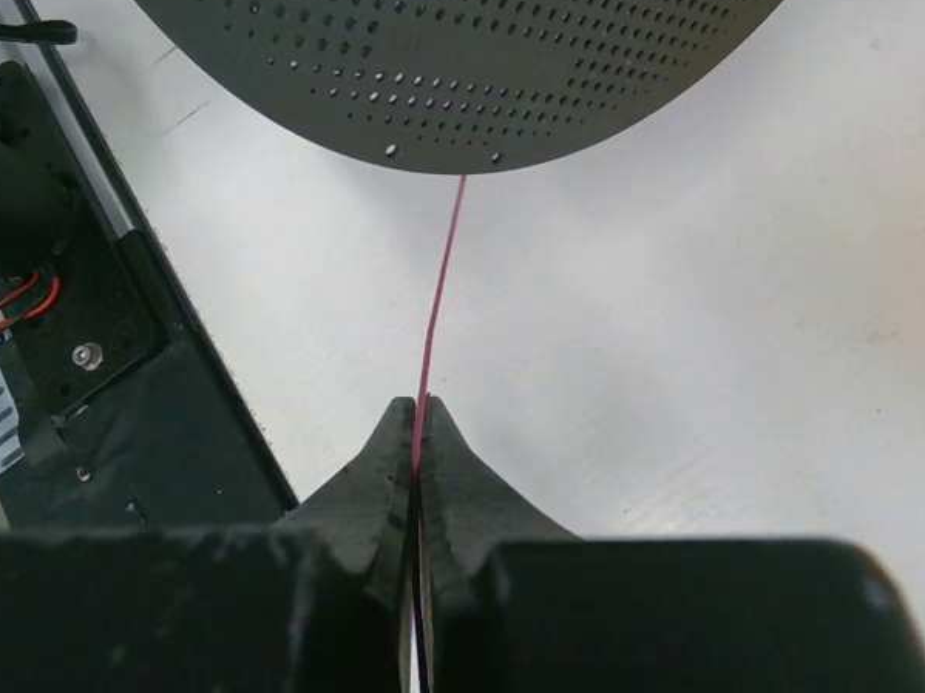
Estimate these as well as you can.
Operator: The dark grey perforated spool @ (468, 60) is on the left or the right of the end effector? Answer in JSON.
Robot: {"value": "right"}
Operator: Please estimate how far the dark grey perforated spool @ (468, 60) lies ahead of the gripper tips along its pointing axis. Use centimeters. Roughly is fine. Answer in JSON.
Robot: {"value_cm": 5}
